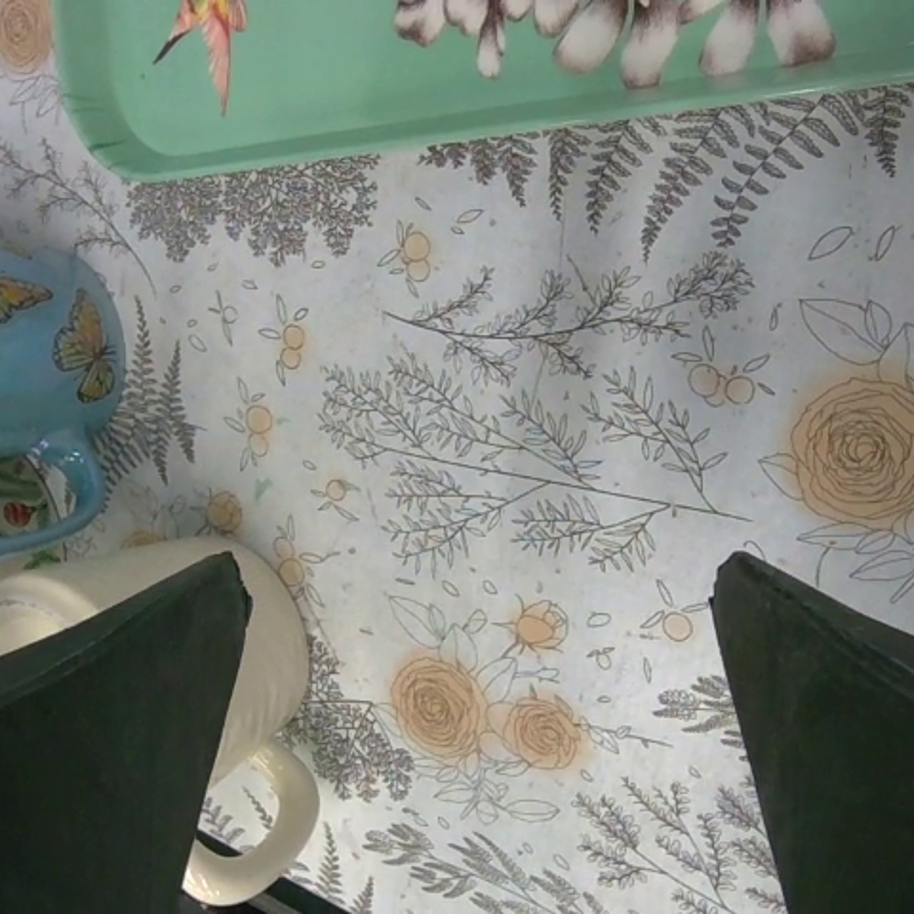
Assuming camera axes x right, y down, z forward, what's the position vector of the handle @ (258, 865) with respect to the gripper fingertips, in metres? -0.077, 0.120, 0.134
